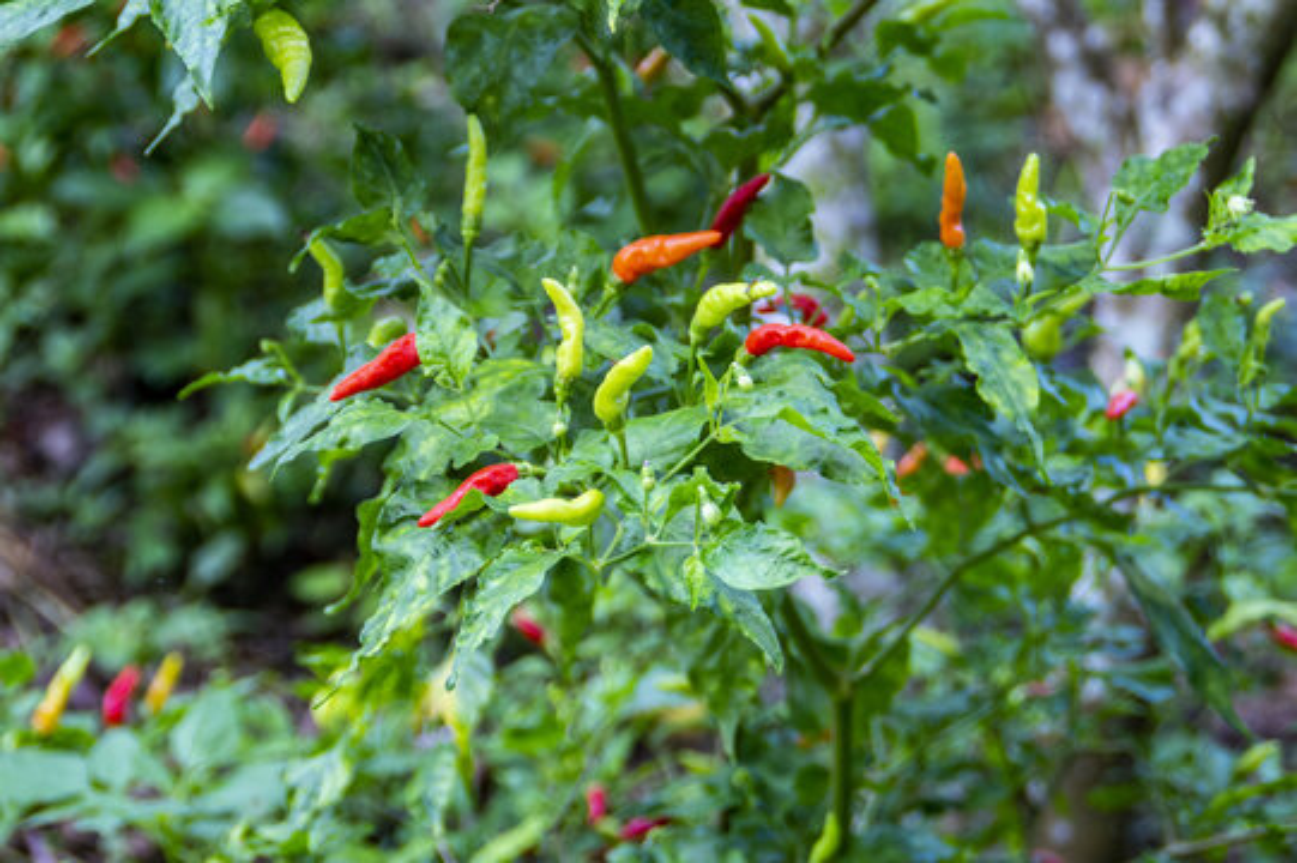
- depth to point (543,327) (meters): 0.64
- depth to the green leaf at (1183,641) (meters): 0.69
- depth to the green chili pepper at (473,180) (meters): 0.62
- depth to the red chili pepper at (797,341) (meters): 0.58
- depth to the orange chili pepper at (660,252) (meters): 0.61
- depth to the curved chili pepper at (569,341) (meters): 0.55
